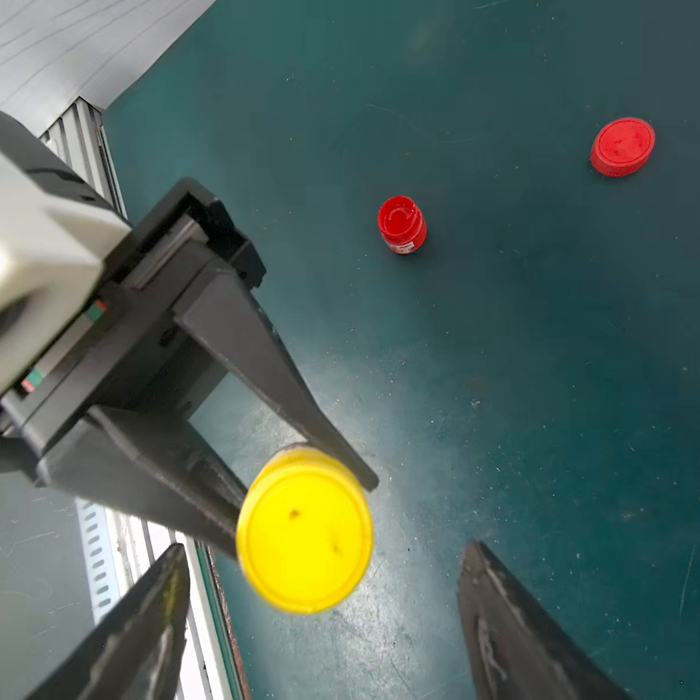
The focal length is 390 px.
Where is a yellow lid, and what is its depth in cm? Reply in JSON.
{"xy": [303, 531], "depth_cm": 9.0}
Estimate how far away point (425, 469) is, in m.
0.29
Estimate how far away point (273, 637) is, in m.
0.31
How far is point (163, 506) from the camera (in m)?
0.11
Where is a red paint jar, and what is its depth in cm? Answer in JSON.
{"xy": [401, 220], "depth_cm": 29.9}
